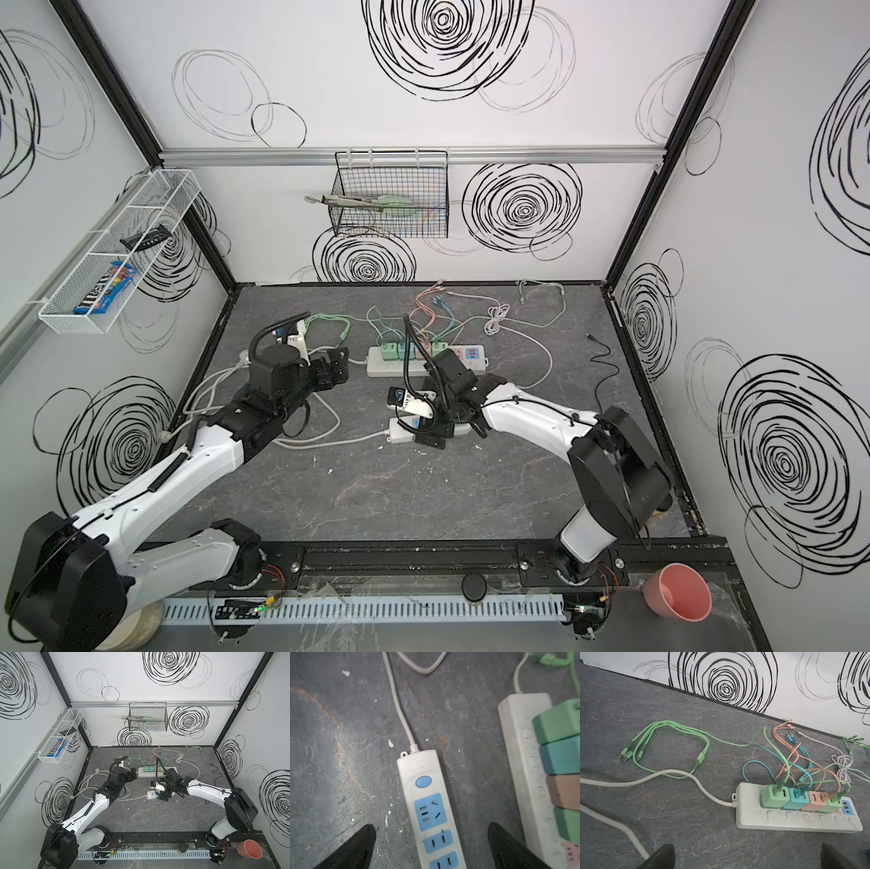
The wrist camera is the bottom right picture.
Only counting the approach direction, the long strip seen at (792, 822) is forward of the fingertip plane by 6.3 in.
Laterally, the long strip seen at (792, 822) lies away from the gripper tips by 3.5 in to the right.
